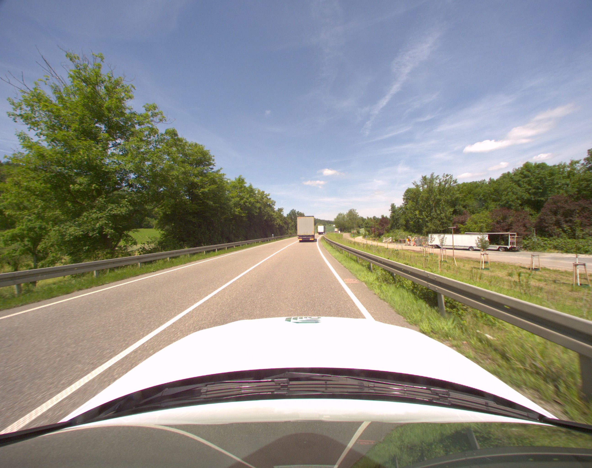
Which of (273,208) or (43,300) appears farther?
(273,208)

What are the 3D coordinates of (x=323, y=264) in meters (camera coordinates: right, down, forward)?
(1.08, 1.48, 10.46)

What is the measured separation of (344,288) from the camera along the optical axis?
5.82 m

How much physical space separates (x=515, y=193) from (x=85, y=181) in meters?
70.5

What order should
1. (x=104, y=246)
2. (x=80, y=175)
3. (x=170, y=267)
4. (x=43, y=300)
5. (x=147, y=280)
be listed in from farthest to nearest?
1. (x=104, y=246)
2. (x=80, y=175)
3. (x=170, y=267)
4. (x=147, y=280)
5. (x=43, y=300)

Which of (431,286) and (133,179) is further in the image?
(133,179)

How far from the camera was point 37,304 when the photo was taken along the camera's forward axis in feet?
16.8

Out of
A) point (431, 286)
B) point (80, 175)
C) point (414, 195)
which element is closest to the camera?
point (431, 286)

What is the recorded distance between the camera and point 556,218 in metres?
39.6

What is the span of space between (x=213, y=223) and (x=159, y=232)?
5409 mm

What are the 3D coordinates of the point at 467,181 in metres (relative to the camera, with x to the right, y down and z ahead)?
(56.85, -17.05, 75.26)

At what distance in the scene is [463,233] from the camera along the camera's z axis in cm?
4536

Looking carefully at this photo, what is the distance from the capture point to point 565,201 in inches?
1552

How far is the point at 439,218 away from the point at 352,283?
66.6m

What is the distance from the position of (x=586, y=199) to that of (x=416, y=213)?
3156 centimetres

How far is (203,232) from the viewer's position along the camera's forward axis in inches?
871

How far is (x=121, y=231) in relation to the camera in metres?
14.5

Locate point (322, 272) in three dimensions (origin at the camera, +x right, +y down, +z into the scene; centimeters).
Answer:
(84, 148, 842)

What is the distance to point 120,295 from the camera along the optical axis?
5.74 metres

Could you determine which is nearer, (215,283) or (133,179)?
(215,283)

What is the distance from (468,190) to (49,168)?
84032mm

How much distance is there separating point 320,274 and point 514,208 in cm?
5890

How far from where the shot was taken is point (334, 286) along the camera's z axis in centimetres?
615
